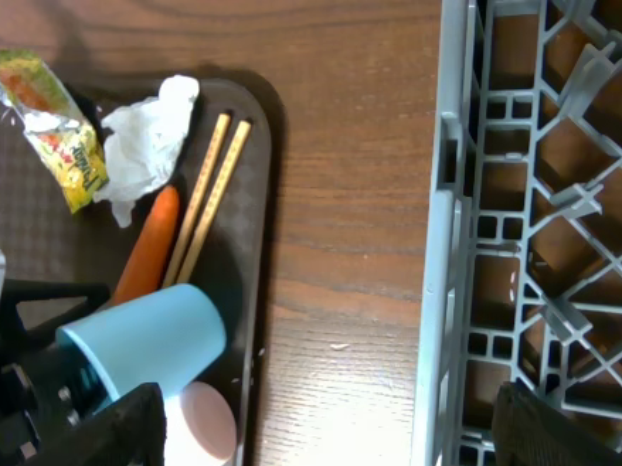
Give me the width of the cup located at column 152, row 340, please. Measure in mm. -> about 57 mm
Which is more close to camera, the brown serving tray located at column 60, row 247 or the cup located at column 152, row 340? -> the cup
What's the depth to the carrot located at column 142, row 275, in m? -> about 0.331 m
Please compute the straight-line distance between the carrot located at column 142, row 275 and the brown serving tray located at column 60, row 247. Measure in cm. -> about 10.9 cm
